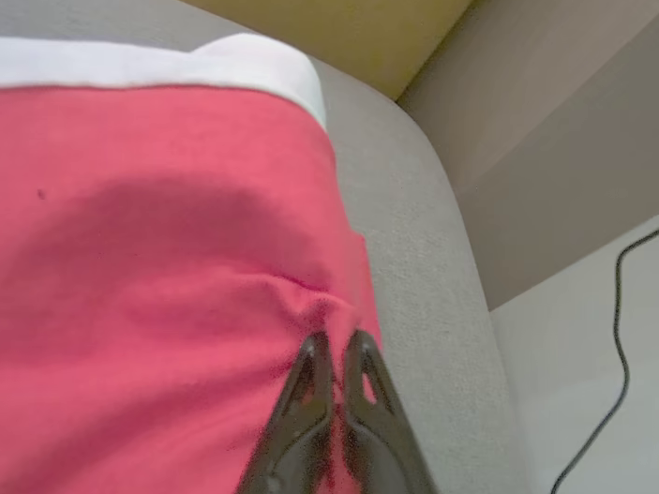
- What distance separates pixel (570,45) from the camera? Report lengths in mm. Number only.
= 368
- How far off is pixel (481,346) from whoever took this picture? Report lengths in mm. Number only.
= 325
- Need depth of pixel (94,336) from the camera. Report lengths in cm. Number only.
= 12.2
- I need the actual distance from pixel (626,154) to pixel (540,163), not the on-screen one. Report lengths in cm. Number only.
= 8.6
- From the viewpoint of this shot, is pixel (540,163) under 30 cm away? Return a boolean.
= False
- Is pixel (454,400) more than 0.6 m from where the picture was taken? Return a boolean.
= False
